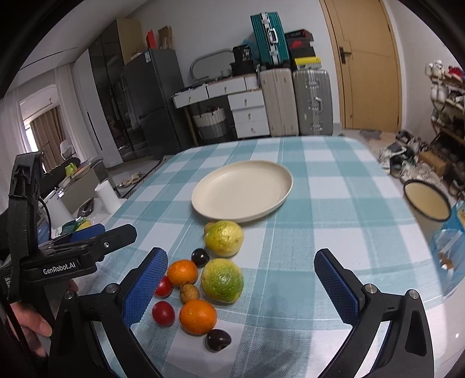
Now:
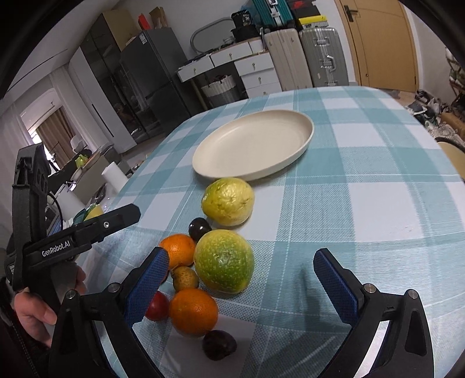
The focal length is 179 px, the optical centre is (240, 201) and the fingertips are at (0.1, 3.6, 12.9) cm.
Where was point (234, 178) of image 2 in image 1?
[230, 221]
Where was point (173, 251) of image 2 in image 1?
[183, 272]
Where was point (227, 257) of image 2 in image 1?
[227, 277]
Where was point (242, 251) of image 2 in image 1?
[237, 273]
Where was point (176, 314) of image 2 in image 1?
[186, 317]
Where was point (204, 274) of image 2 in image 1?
[210, 288]
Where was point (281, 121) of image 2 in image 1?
[267, 171]
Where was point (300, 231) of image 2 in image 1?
[275, 263]
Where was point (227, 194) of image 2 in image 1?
[226, 234]
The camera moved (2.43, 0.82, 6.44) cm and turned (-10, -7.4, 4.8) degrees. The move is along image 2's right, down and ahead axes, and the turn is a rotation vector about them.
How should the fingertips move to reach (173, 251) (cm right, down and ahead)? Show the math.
In image 1: (183, 272)
Lens distortion: small
With the camera's turn undone = (183, 272) rotated by (10, 7.4, -4.8) degrees = (214, 240)
Shift in x = 214 - 173 = 41 px
Pixels from centre = 214 - 240 = -26 px
Depth = (focal length · move right - pixels from centre · move ahead) / shift = (179 · 2.43 - (-26) · 6.44) / 41 = (434.97 - (-167.44)) / 41 = 602.41 / 41 = 14.7 cm
Right of the camera ≈ -5.9 cm
Down from the camera ≈ 4.5 cm
From the fingertips = (right, down, depth) - fingertips = (-5.9, 4.5, 14.7) - (0.1, 3.6, 12.9) = (-6.0, 0.9, 1.8) cm
Between the fingers? no
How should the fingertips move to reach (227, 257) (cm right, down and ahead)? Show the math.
In image 1: (227, 277)
Lens distortion: small
With the camera's turn undone = (227, 277) rotated by (10, 7.4, -4.8) degrees = (255, 242)
Shift in x = 255 - 227 = 28 px
Pixels from centre = 255 - 240 = 15 px
Depth = (focal length · move right - pixels from centre · move ahead) / shift = (179 · 2.43 - 15 · 6.44) / 28 = (434.97 - 96.6) / 28 = 338.37 / 28 = 12.1 cm
Right of the camera = (x - centre x) · depth / focal length = (227 - 240) · 12.1 / 179 = -0.9 cm
Down from the camera = (y - centre y) · depth / focal length = (257 - 201) · 12.1 / 179 = 3.8 cm
From the fingertips = (right, down, depth) - fingertips = (-0.9, 3.8, 12.1) - (0.1, 3.6, 12.9) = (-1.0, 0.2, -0.8) cm
Between the fingers? yes
